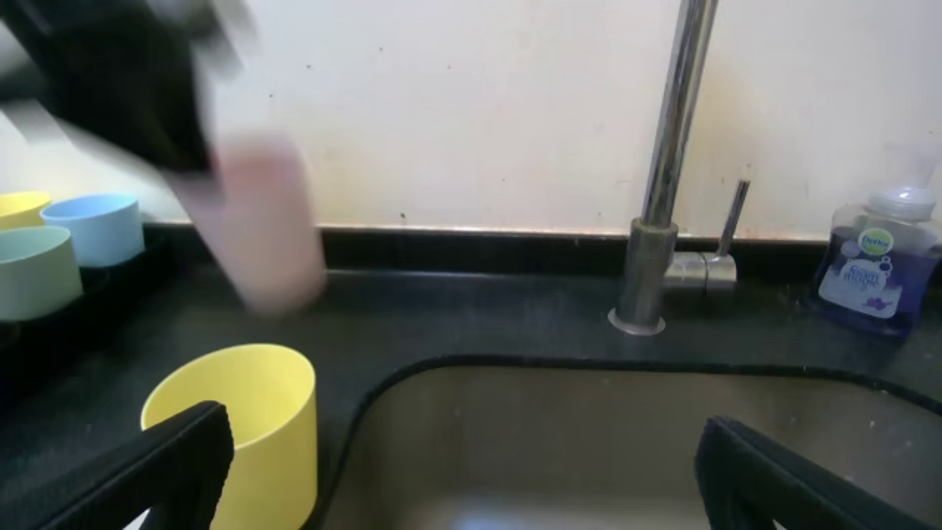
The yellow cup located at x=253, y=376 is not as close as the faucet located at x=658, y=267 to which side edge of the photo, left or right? Right
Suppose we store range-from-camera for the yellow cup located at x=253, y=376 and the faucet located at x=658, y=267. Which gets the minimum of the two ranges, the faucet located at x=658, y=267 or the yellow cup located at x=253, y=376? The yellow cup
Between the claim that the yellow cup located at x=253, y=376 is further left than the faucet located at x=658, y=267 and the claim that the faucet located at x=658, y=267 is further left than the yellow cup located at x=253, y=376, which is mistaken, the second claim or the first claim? The second claim
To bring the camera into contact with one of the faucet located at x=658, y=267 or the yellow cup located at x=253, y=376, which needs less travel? The yellow cup
